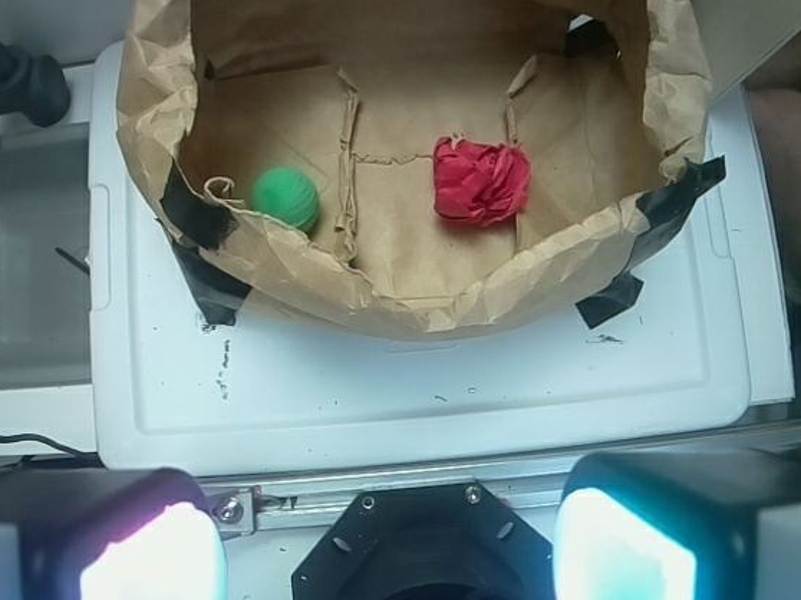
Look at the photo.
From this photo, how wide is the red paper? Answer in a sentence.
I'd say 2.3 inches.
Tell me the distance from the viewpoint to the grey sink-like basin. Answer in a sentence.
The depth is 12.3 inches.
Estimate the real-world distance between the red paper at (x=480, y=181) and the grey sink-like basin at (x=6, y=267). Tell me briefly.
Just about 12.6 inches.
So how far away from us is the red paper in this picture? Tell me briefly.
About 10.4 inches from the camera.
